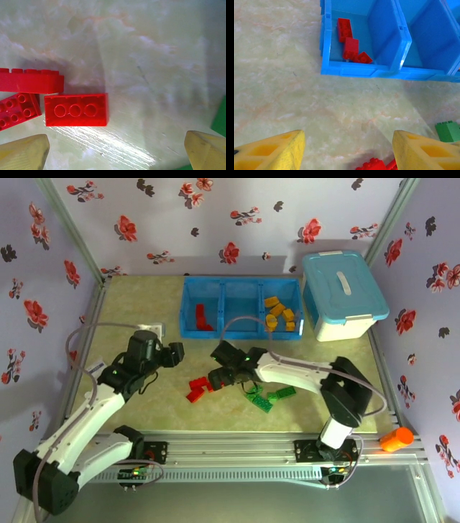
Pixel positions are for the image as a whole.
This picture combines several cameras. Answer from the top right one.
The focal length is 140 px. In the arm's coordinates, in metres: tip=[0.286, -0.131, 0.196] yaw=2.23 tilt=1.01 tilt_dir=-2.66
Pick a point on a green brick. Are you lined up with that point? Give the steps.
Green brick: at (447, 131)
Going straight down, the gripper lands at: (321, 145)
Offset right in the image ≈ 0.265 m
Offset up in the image ≈ 0.034 m
Image right, in the arm's axes = (cos(yaw), sin(yaw)) = (cos(2.23), sin(2.23)) = (-0.612, 0.790)
Image up, in the arm's axes = (-sin(yaw), cos(yaw)) = (-0.790, -0.612)
Move = offset right × image right + offset up × image up = 0.265 × (-0.612, 0.790) + 0.034 × (-0.790, -0.612) = (-0.189, 0.189) m
Goal = tip + move = (0.286, -0.131) + (-0.189, 0.189) = (0.097, 0.058) m
Distance to move = √((-0.189)² + 0.189²) = 0.267 m
Lined up (within 0.02 m)? 0.267 ≥ 0.02, so no
